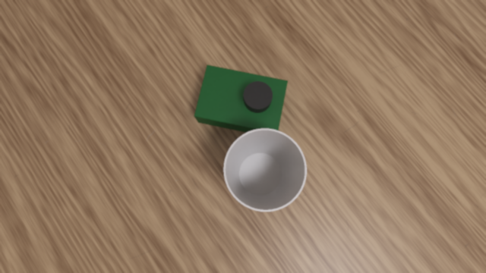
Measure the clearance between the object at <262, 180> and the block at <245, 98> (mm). 12
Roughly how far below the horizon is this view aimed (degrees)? 79
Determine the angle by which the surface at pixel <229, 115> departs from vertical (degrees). 90
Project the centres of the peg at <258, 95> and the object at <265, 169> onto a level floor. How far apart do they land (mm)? 71
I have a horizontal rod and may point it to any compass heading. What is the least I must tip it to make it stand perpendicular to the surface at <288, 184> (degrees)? 11
